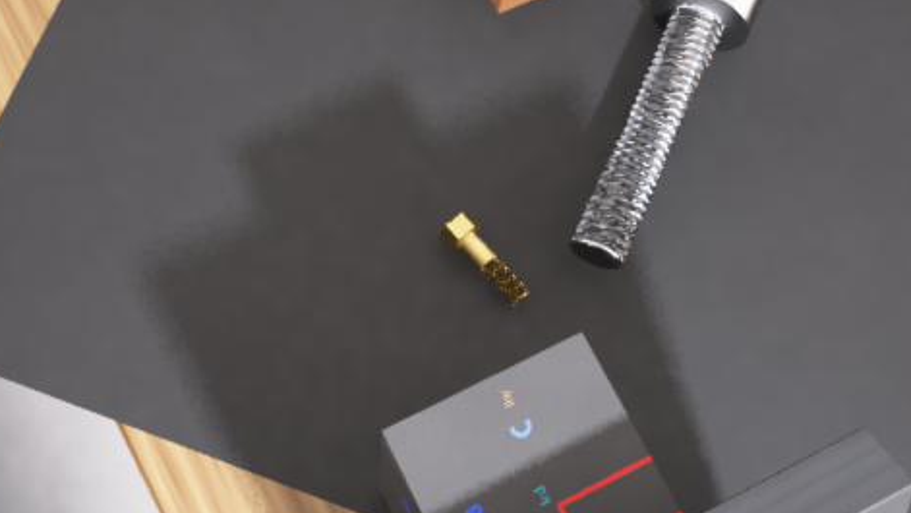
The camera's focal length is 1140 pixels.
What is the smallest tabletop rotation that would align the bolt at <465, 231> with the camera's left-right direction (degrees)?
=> approximately 48°
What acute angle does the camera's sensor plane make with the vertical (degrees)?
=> approximately 73°
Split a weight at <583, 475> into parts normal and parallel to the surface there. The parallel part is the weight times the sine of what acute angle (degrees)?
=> approximately 0°
